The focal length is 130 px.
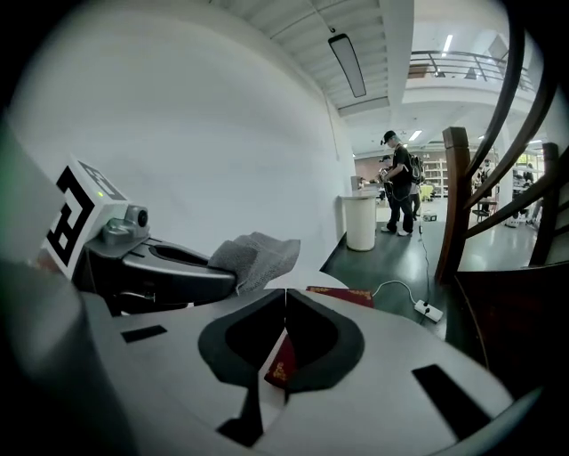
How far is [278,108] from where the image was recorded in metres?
0.842

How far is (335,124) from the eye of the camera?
6.815 ft

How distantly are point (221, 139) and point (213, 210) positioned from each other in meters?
0.337

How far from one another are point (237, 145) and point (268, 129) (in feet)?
1.000

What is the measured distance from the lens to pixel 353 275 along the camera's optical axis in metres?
1.253

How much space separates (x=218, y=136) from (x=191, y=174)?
0.739ft

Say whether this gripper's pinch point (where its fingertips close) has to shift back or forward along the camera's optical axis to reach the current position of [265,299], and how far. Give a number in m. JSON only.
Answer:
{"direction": "back", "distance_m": 0.022}

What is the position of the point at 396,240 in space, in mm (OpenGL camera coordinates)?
(1677, -235, -1721)

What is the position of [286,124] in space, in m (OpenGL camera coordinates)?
(0.005, 0.789, -0.919)

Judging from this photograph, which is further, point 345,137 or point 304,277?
point 345,137

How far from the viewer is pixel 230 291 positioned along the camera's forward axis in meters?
0.120

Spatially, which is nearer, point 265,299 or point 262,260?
point 265,299

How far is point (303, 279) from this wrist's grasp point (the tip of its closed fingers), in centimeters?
35.6

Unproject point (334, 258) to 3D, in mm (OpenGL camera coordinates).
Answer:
(612, -429, -1617)

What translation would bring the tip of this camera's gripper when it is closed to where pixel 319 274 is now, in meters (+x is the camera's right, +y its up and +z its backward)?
(0.122, -0.119, -0.334)

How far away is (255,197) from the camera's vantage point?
0.688m

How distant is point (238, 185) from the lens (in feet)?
1.994

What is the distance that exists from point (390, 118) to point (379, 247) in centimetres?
328.2

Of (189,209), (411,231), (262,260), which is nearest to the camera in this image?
(262,260)

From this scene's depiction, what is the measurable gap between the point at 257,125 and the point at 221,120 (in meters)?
0.239

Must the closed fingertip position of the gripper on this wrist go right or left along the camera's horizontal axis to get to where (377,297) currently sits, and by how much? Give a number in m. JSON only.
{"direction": "right", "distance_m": 0.765}

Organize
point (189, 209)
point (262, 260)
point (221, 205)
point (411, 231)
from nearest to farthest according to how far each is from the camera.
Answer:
point (262, 260)
point (189, 209)
point (221, 205)
point (411, 231)

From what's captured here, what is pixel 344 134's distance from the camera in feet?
8.624

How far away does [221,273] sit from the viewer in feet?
0.382

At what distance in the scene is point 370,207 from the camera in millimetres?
1496

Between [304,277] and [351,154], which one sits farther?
[351,154]

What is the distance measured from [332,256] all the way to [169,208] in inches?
65.04
